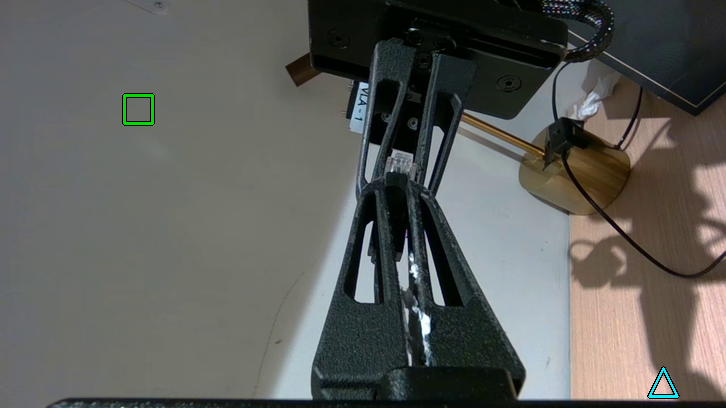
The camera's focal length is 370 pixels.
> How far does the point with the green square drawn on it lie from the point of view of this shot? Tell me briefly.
Estimated at 447 mm.
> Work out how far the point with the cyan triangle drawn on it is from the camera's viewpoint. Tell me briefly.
It's 401 mm away.
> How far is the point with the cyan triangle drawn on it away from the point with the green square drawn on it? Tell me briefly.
Best guess: 678 mm.
